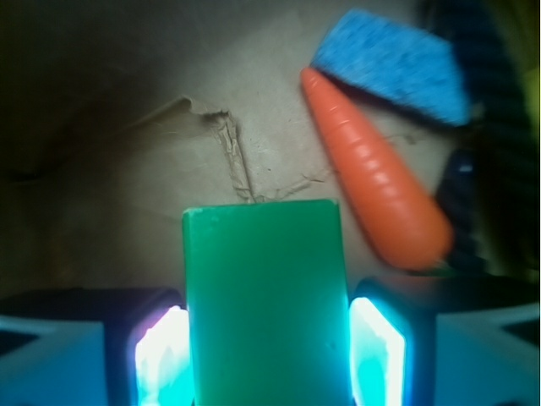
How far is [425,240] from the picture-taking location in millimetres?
107

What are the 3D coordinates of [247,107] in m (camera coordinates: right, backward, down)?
(-0.005, -0.128, -0.046)

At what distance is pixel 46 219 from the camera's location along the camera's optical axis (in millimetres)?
135

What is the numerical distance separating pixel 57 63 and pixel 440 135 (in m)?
0.16

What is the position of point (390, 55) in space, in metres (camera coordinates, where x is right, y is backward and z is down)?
(0.051, -0.103, -0.059)

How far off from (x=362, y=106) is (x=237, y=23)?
0.221 feet

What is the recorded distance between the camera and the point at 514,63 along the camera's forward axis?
83 millimetres

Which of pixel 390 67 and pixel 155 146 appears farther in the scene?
pixel 155 146

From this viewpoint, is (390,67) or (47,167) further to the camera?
(47,167)

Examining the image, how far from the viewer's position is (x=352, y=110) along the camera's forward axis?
0.370 ft

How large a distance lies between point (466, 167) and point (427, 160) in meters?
0.02

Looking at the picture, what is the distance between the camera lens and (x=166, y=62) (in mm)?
124

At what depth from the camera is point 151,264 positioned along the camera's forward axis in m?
0.13

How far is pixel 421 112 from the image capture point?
0.362 feet

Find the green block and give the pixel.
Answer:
(265, 301)

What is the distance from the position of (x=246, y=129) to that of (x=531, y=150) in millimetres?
109

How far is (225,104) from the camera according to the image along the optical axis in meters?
0.13
